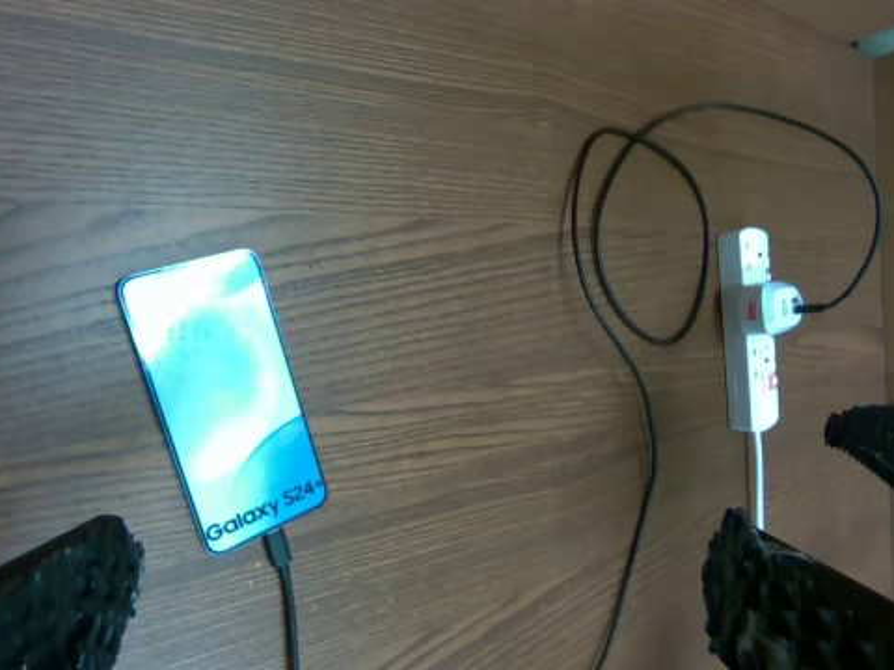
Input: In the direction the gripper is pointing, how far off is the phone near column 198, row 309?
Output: roughly 22.6 centimeters
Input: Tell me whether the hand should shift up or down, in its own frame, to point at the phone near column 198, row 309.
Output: down
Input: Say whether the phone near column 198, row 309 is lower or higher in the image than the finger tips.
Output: higher
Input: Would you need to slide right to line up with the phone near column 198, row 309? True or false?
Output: false
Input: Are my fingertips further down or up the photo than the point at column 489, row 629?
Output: up
